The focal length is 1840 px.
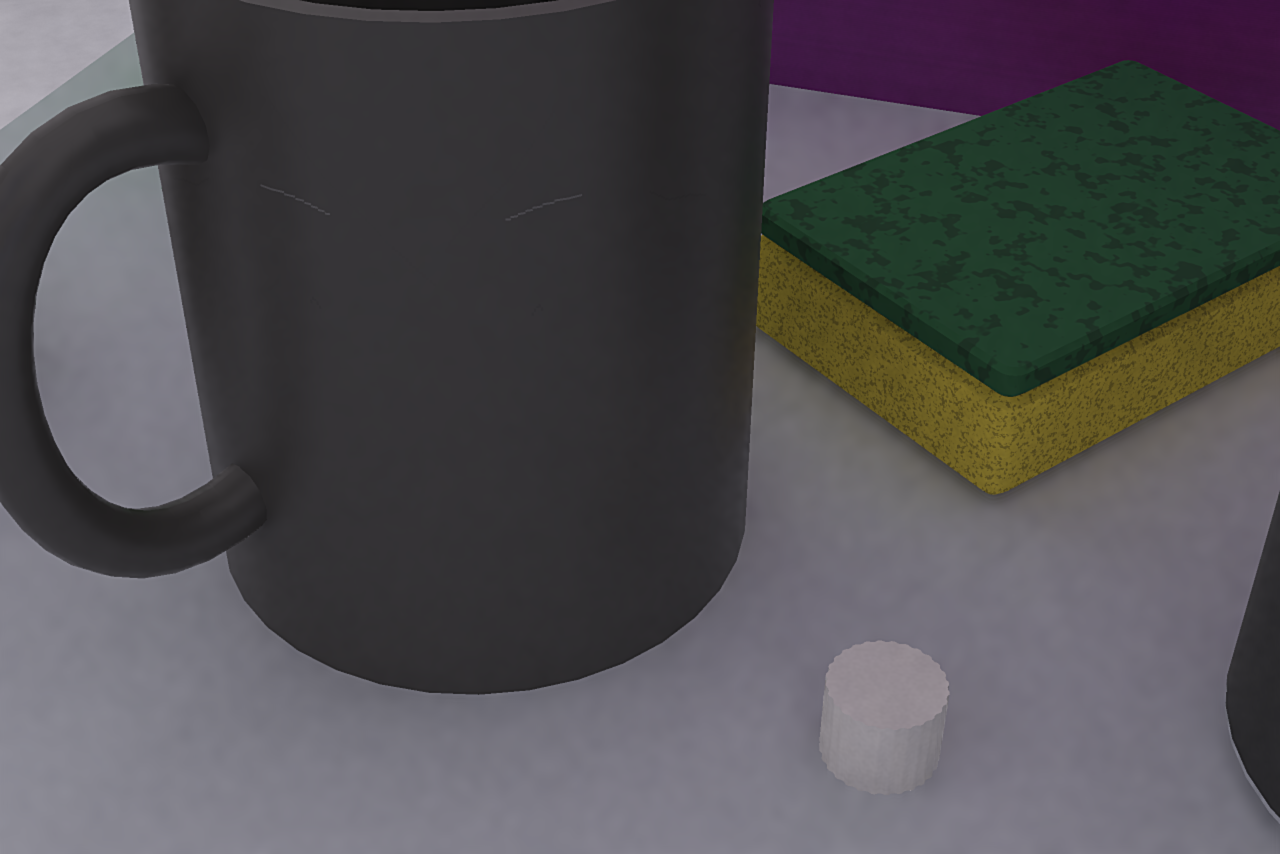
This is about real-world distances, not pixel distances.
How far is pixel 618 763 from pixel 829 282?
104 mm

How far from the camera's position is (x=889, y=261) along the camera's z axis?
1.051ft

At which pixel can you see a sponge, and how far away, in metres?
[1036,270], 0.318 metres

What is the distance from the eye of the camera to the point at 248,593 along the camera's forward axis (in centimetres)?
28.8

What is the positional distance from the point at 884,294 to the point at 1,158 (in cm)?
20.5

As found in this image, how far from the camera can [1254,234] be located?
328 millimetres

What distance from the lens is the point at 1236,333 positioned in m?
0.332

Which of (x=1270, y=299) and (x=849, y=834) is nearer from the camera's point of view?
(x=849, y=834)

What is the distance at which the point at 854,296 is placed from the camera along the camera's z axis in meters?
0.321

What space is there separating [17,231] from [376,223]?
1.67 inches

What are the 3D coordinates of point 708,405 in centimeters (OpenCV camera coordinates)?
(1.0, -0.3, 26.5)

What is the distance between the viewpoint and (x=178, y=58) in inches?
8.92

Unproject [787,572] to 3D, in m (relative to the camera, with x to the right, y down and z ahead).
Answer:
(0.024, 0.024, 0.298)

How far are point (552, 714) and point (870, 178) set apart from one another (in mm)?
127

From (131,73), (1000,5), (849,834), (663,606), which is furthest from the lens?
(131,73)

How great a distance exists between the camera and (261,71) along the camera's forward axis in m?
0.218

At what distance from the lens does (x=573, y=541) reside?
0.261 meters

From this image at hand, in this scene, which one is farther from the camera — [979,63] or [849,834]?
[979,63]
